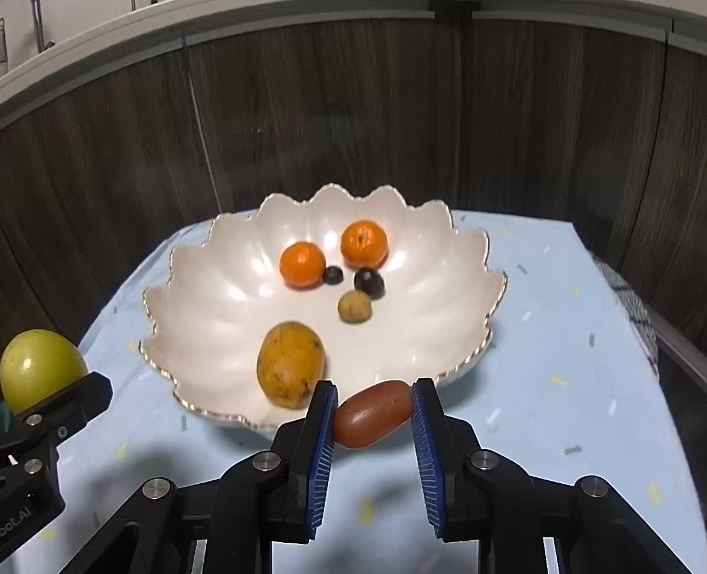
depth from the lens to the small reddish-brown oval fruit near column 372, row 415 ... 107 mm
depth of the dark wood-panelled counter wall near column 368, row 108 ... 553 mm
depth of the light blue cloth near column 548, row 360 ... 264 mm
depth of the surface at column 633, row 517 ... 45 mm
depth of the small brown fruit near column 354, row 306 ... 304 mm
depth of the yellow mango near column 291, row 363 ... 244 mm
